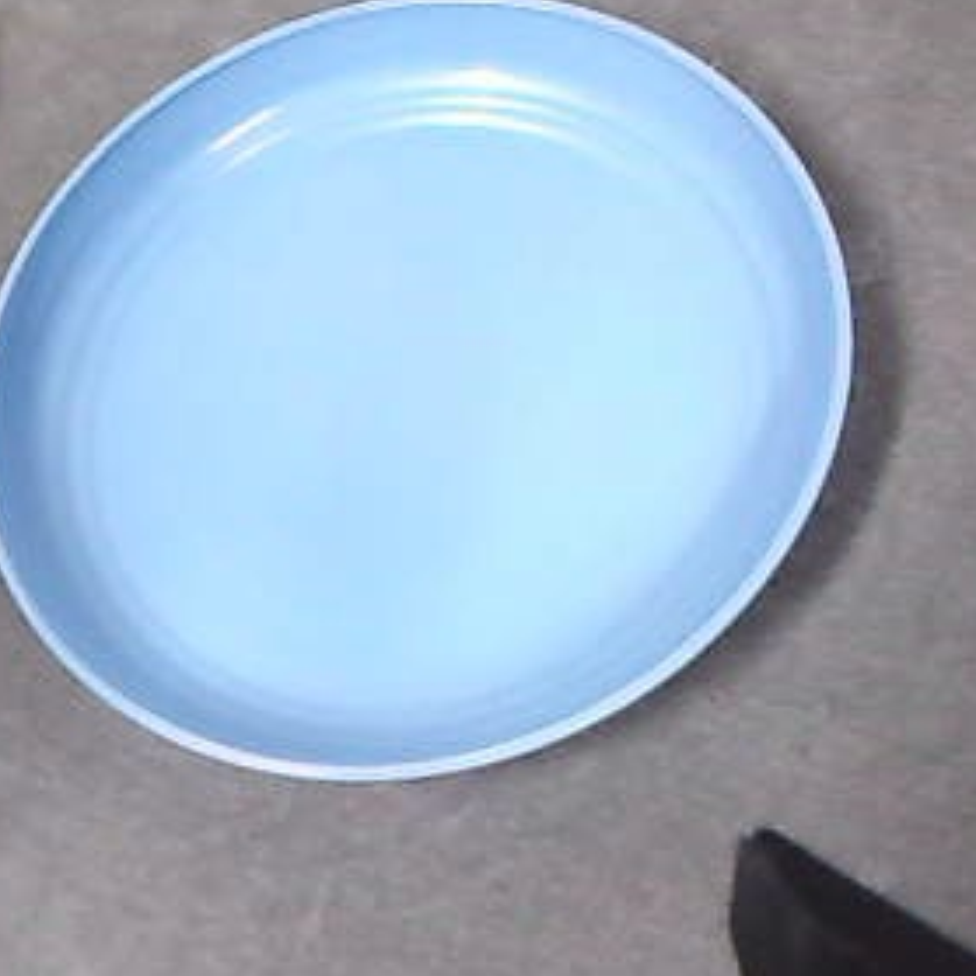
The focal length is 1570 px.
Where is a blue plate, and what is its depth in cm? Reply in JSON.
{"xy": [411, 407], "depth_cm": 37.1}
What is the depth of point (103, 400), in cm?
38.9
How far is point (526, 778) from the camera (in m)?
0.335
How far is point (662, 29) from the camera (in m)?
0.403
